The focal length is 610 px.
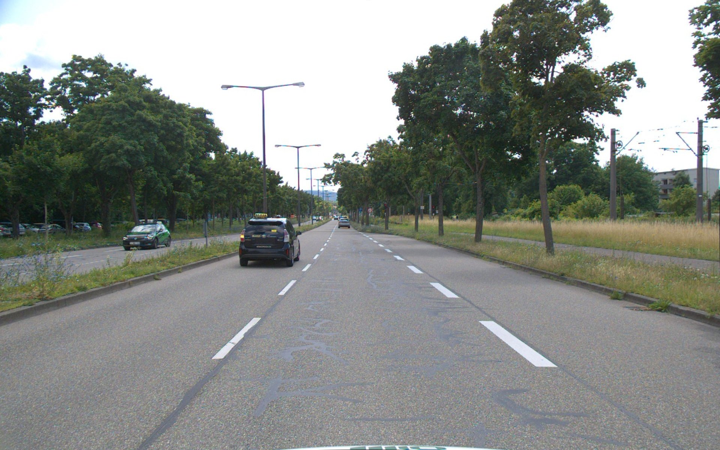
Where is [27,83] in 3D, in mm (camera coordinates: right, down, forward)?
(-27747, -10782, 49716)

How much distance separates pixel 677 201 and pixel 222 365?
7711 cm

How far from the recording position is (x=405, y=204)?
67.1 meters

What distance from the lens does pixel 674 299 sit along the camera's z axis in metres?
11.1

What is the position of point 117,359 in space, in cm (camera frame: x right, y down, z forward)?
(-275, 145, 669)

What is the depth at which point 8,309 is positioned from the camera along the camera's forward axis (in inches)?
355

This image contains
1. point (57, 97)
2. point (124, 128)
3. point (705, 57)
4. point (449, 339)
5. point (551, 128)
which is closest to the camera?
point (449, 339)

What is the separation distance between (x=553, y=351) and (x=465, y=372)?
5.55 feet

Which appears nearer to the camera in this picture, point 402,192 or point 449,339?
point 449,339

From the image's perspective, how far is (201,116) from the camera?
7073cm

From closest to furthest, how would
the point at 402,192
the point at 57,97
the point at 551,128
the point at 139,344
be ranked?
the point at 139,344, the point at 551,128, the point at 57,97, the point at 402,192

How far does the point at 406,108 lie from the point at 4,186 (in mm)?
29971

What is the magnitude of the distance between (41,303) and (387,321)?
5632mm

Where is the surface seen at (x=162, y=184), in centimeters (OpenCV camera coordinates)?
(-2072, -354, 6152)

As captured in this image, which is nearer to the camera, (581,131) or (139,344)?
(139,344)

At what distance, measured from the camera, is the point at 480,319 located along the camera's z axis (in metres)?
9.69

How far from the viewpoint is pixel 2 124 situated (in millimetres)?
47802

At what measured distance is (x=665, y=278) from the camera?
42.4ft

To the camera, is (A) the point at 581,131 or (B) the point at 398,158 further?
(B) the point at 398,158

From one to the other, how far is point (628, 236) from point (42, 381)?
3048cm

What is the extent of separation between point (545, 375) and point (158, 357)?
4.23 meters

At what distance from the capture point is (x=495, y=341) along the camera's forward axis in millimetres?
7955

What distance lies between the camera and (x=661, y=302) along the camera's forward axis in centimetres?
1101
